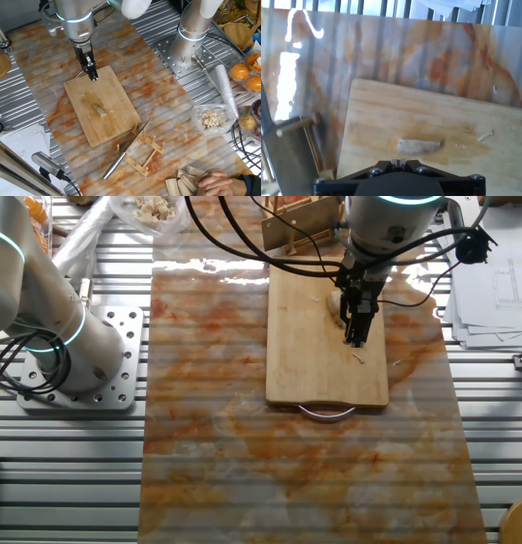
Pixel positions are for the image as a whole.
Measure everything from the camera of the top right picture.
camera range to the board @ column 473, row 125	411 mm.
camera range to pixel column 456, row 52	421 mm.
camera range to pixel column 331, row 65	442 mm.
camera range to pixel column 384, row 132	428 mm.
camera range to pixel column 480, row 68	421 mm.
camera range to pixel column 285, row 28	442 mm.
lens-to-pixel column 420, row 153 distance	419 mm.
